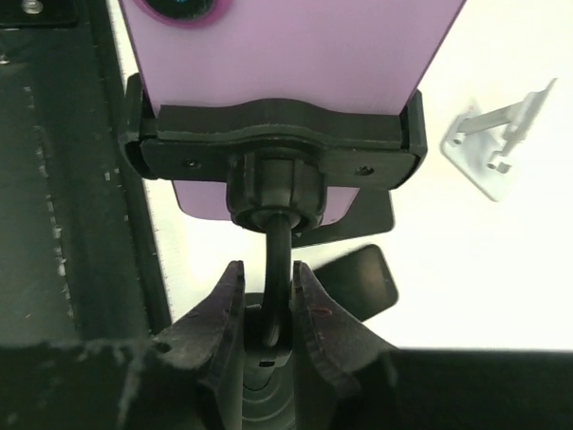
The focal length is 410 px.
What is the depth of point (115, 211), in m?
0.378
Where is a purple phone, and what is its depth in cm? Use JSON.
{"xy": [329, 46], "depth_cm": 9.2}
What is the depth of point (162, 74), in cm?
9.9
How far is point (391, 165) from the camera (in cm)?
11.8
